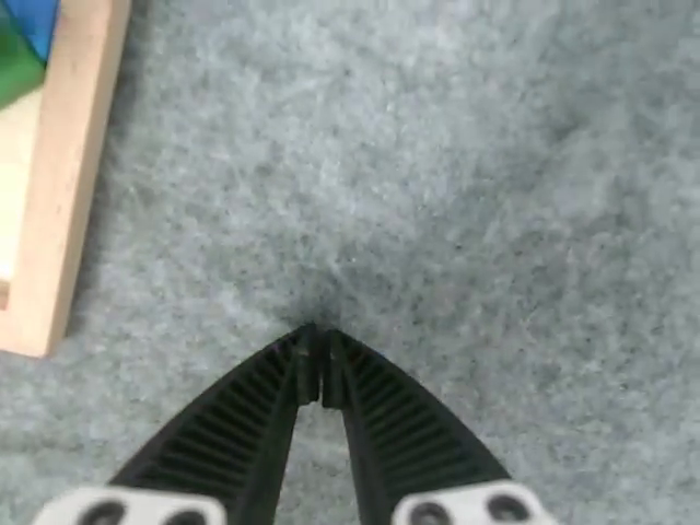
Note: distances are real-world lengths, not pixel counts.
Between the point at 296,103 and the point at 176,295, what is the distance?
51mm

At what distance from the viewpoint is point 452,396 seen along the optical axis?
125 mm

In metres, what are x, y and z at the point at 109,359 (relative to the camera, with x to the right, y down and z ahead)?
(-0.059, 0.023, 0.116)

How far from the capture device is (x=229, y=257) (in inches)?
4.45

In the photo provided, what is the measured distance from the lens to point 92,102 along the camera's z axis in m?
0.10

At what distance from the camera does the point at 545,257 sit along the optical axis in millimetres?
118

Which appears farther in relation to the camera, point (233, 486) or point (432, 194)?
point (432, 194)

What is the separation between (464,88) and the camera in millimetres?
109

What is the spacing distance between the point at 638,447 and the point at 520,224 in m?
0.07

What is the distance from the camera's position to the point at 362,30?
0.10 metres

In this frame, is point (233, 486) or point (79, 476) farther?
point (79, 476)

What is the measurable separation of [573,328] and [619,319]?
0.039 ft

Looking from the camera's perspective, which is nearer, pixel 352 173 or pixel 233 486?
pixel 233 486

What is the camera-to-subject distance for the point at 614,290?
4.80 inches

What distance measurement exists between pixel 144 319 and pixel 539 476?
10.9 cm

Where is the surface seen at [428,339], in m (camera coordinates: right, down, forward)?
(0.016, 0.019, 0.121)

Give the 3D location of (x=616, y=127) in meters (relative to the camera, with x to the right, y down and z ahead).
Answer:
(0.058, -0.031, 0.113)

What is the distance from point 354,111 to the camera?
109 mm

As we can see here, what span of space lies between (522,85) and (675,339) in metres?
0.08

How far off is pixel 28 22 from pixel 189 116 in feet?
0.10

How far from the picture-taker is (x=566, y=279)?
120 millimetres
